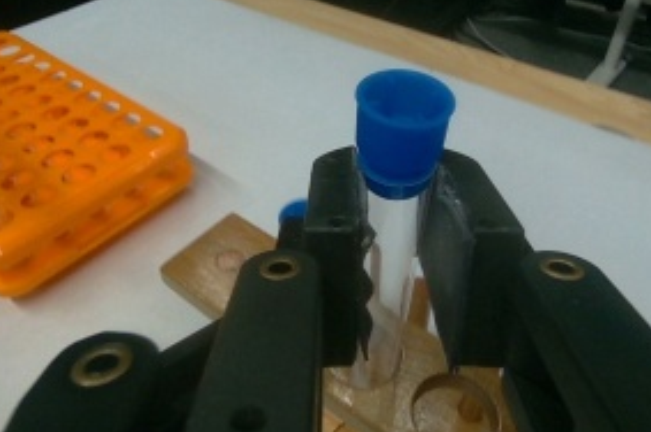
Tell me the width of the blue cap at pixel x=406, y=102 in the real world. approx. 1.3 cm
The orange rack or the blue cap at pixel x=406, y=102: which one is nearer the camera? the blue cap
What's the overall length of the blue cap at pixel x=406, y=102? approx. 2.1 cm
